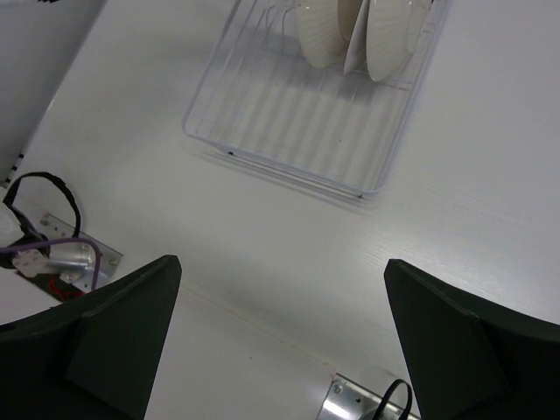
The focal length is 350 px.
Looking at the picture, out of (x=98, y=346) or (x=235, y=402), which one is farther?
(x=235, y=402)

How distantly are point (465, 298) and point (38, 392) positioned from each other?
10.2cm

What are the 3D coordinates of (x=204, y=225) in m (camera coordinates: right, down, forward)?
(-0.140, 0.019, 0.587)

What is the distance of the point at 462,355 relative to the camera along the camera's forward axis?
0.084m

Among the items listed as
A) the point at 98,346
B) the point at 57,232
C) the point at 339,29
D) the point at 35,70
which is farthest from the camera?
the point at 35,70

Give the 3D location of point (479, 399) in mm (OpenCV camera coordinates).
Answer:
(44, 42, 77)

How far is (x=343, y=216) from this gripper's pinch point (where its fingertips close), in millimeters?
398

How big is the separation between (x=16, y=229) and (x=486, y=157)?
0.684 m

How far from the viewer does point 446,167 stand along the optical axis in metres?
0.516

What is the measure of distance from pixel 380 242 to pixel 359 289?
2.99 inches

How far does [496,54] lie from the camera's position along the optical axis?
1.744 ft

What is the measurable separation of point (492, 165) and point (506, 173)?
0.071 ft

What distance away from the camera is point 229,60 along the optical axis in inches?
25.17

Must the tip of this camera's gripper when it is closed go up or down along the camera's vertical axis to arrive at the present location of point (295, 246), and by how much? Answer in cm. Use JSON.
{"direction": "down", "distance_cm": 2.9}

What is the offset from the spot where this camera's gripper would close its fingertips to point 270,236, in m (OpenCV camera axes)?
(-0.022, 0.015, 0.407)

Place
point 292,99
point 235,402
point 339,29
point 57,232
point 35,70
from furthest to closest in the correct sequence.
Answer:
1. point 35,70
2. point 57,232
3. point 292,99
4. point 235,402
5. point 339,29

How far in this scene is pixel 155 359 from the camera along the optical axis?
0.402 feet

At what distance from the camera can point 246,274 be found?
0.552 metres

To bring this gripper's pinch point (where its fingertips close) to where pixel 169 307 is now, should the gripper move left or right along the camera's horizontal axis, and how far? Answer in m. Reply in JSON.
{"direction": "left", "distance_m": 0.044}

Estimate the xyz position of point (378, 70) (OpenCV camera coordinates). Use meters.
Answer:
(0.125, -0.196, 0.467)

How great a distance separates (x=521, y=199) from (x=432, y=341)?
48.5 cm

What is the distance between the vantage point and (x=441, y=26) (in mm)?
553

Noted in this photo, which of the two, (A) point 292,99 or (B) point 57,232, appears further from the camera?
(B) point 57,232

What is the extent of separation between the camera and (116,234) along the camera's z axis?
24.50 inches

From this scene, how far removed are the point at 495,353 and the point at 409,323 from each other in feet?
0.163

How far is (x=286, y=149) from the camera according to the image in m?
0.579

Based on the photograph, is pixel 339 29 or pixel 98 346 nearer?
pixel 98 346
